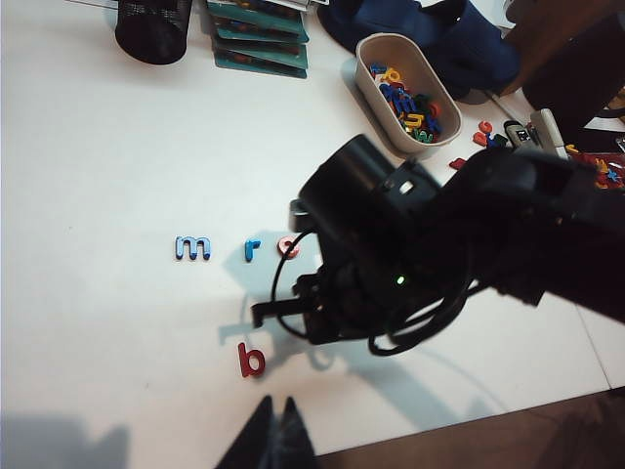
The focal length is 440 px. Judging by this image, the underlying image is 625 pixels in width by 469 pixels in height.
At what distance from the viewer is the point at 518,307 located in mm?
588

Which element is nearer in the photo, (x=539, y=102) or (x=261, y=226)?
(x=261, y=226)

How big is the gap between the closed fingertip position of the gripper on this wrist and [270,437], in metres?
0.006

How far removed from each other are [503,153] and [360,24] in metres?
0.514

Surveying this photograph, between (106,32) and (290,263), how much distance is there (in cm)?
36.2

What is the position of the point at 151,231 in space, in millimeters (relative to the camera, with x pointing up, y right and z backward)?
(5, -172, -452)

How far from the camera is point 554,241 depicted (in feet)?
0.669

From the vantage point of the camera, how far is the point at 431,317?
0.866ft

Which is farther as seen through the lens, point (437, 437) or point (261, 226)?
point (437, 437)

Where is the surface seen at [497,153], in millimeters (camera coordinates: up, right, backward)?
(45, 96, -243)

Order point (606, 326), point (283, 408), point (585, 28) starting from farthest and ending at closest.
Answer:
point (585, 28) → point (606, 326) → point (283, 408)

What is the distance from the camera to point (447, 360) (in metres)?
0.512

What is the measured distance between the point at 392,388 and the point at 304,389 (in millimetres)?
99

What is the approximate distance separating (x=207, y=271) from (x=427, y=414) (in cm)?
27.6

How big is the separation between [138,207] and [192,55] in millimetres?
238

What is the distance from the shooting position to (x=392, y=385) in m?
0.472

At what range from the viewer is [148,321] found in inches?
16.20

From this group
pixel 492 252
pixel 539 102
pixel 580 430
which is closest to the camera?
pixel 492 252

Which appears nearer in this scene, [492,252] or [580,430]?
[492,252]

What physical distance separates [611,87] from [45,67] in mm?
851

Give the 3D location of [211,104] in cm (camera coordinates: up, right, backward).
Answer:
(16.4, -13.6, -55.4)

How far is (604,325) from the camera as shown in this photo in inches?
24.89

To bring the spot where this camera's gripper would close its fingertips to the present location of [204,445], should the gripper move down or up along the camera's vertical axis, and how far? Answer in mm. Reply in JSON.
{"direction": "down", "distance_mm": 142}

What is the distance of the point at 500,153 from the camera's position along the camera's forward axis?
9.52 inches

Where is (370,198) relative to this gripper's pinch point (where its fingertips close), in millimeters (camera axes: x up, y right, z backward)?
(60, 39, -165)

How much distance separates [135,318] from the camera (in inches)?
16.12

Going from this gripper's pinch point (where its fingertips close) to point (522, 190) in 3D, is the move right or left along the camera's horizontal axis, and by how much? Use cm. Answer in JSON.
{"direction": "right", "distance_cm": 10.6}
